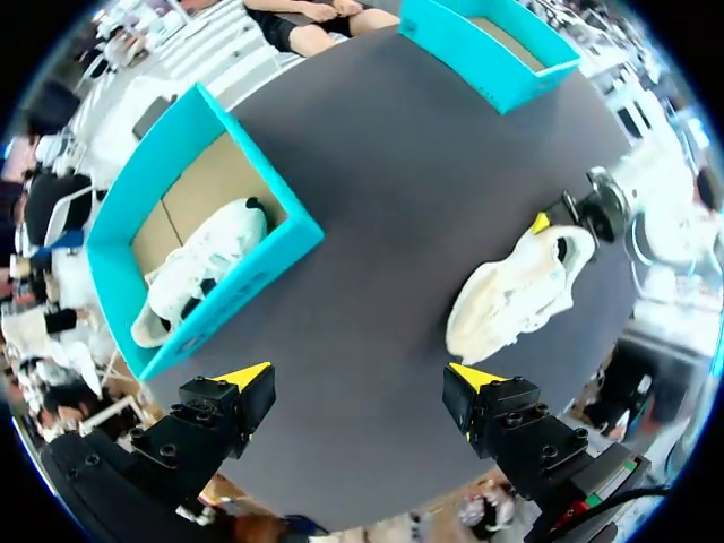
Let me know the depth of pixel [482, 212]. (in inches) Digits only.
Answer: 13.3
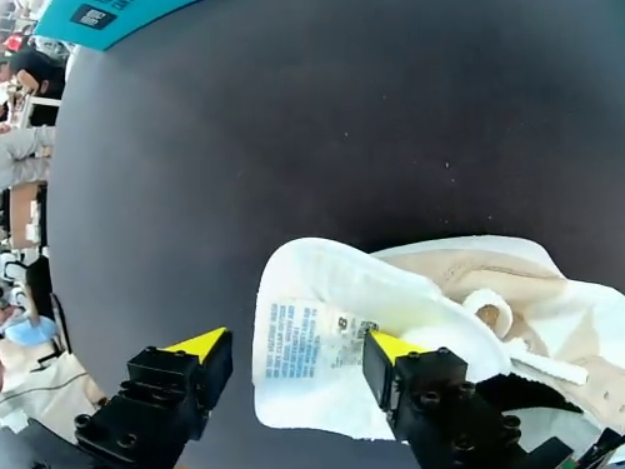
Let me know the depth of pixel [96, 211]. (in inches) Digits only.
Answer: 9.7
